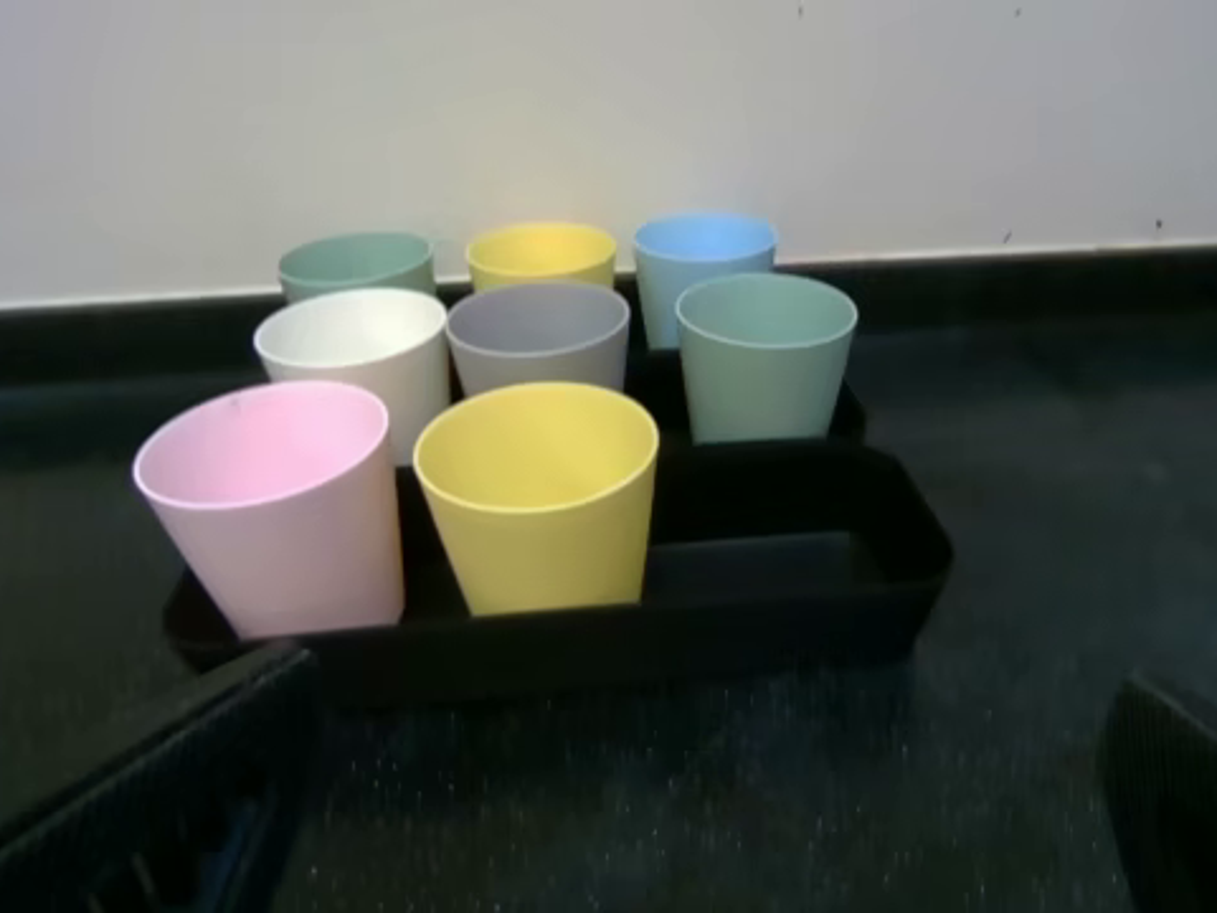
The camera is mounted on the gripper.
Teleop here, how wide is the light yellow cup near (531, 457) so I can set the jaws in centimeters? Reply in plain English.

Around 6.7 cm, I'd say.

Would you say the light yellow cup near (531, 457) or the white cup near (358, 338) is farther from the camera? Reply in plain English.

the white cup

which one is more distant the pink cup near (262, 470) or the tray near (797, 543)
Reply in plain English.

The tray, I'd say.

